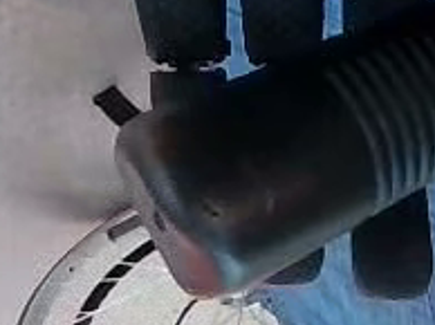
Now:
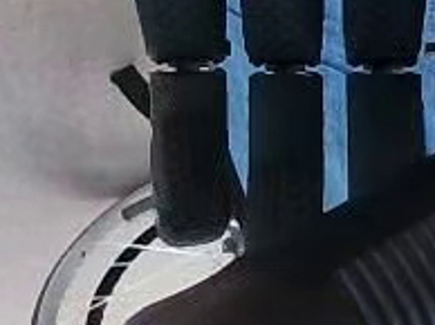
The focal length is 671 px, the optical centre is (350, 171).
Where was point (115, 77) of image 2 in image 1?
[99, 100]
